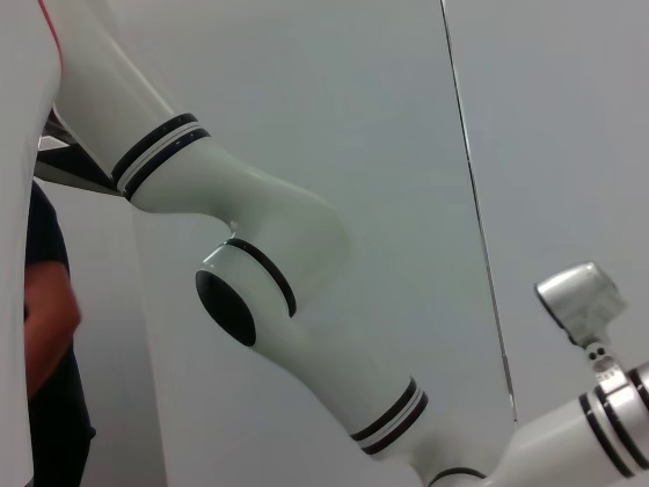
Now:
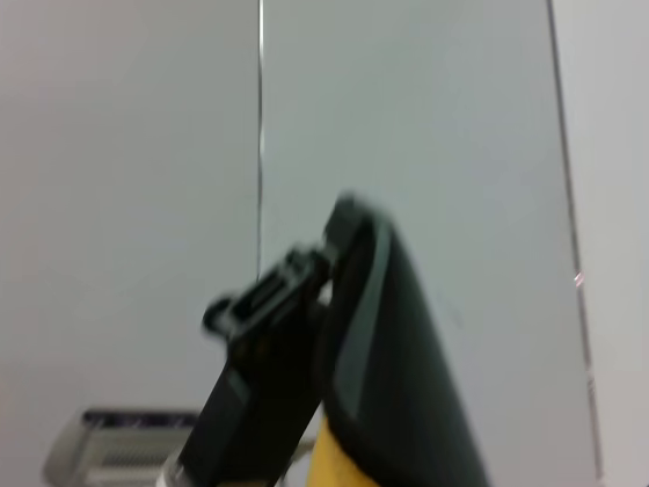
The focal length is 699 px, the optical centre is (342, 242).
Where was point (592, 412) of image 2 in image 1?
out of view
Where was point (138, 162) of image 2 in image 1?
[331, 48]
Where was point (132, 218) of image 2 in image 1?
[337, 102]
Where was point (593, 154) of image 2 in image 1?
out of view
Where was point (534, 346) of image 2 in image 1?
out of view
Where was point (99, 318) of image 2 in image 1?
[328, 199]
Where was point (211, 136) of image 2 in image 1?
[393, 4]
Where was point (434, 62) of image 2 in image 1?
out of view
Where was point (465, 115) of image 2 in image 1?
out of view
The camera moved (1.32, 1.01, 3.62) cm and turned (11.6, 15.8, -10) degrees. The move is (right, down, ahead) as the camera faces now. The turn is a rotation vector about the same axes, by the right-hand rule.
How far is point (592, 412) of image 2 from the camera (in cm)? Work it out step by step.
Same point in image 1: out of view, so can't triangulate
Estimated depth: about 83.8 cm
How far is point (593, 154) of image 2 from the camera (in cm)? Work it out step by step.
Same point in image 1: out of view, so can't triangulate
Estimated depth: about 86.1 cm
